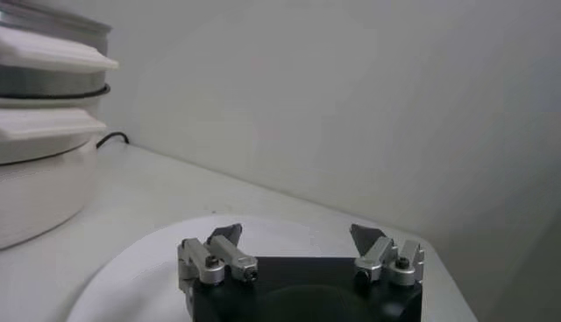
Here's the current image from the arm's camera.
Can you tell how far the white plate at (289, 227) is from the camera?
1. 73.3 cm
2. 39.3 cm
2.
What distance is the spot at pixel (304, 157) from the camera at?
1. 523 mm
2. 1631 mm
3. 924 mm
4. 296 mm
1.
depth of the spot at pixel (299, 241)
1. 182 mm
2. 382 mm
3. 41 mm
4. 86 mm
2.
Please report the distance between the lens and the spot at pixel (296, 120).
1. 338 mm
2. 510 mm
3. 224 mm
2.
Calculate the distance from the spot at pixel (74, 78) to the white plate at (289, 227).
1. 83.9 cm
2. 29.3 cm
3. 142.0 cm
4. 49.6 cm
2.
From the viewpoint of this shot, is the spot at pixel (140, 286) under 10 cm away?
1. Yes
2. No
2.
